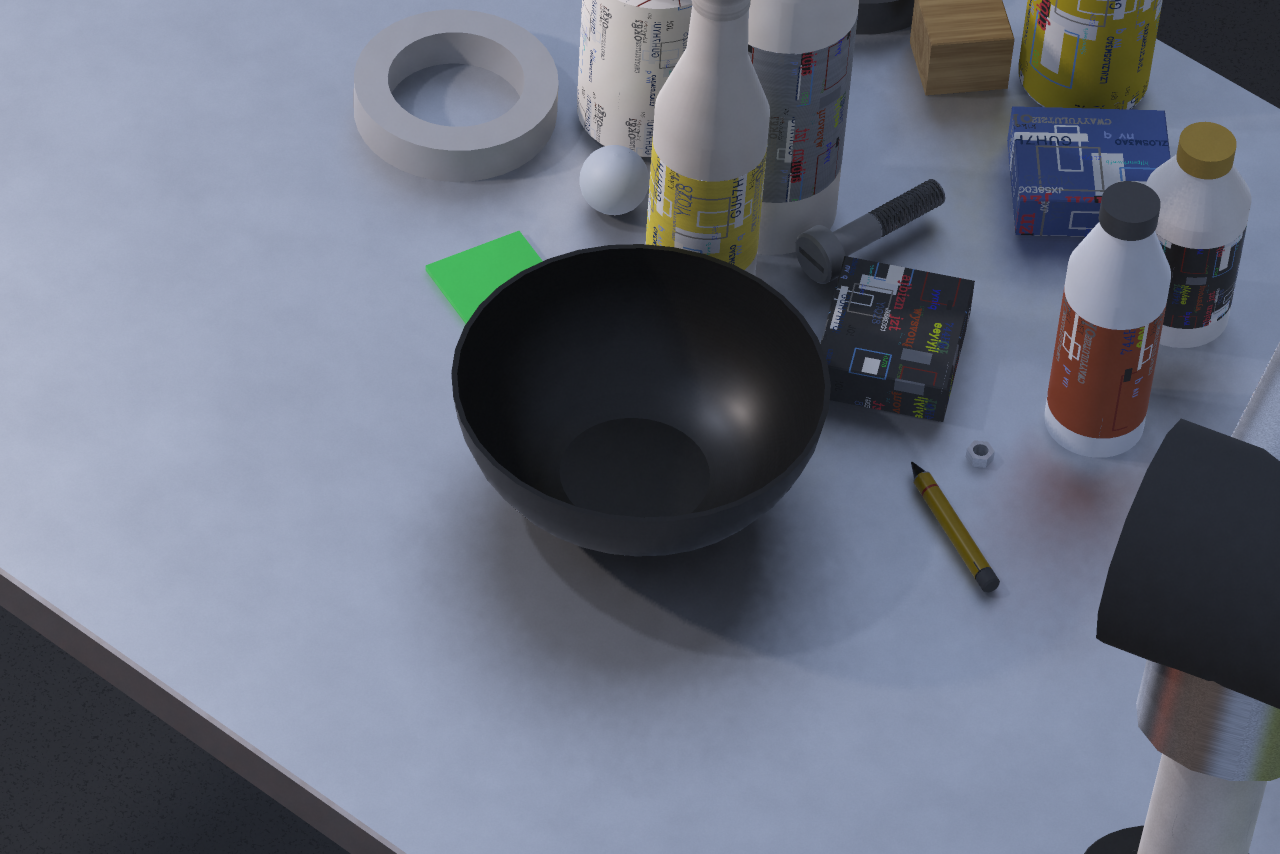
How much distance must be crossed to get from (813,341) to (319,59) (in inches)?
15.48

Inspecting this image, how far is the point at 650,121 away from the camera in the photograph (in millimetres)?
2711

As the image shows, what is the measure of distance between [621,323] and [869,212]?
0.559 feet

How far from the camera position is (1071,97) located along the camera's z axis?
2.760 m

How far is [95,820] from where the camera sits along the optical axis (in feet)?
11.126

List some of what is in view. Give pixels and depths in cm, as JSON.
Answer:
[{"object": "box", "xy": [895, 337], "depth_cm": 261.8}]

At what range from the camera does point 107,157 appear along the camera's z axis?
2720 mm

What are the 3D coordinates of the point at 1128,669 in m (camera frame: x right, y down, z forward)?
(0.248, 0.123, 2.505)

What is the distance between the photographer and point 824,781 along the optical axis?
244.7cm

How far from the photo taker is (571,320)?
259.7 centimetres

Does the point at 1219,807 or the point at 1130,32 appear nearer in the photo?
the point at 1219,807

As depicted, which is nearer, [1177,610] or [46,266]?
[1177,610]

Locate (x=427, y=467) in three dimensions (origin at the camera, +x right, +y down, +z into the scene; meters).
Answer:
(-0.111, 0.021, 2.576)

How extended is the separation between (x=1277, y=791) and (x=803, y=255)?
41.8 centimetres

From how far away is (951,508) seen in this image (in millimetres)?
2561

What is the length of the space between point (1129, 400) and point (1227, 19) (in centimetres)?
147.1

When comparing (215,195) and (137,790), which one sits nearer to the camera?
(215,195)

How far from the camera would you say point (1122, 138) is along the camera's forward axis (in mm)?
2727
